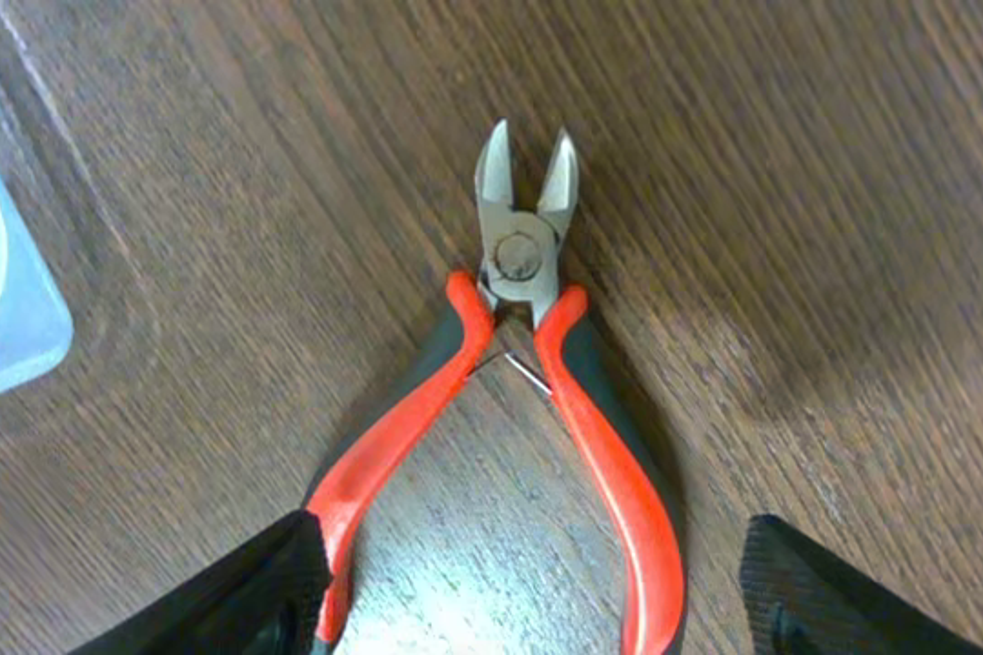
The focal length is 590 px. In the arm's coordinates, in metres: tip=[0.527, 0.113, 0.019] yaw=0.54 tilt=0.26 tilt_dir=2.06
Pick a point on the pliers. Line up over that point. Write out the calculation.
Pliers: at (523, 235)
Spot straight below the gripper: (526, 477)
Offset right in the picture ≈ -0.001 m
Offset up in the picture ≈ 0.049 m
Picture right, in the arm's axes = (cos(yaw), sin(yaw)) = (cos(0.54), sin(0.54)) = (0.858, 0.514)
Picture up, in the arm's axes = (-sin(yaw), cos(yaw)) = (-0.514, 0.858)
Move = offset right * picture right + offset up * picture up = -0.001 * (0.858, 0.514) + 0.049 * (-0.514, 0.858) = (-0.026, 0.042) m
New position = tip + move = (0.527, 0.113) + (-0.026, 0.042) = (0.501, 0.155) m
Length of the move = sqrt((-0.026)^2 + 0.042^2) = 0.049 m
Lined up before moving (within 0.02 m)? 0.049 >= 0.02, so no
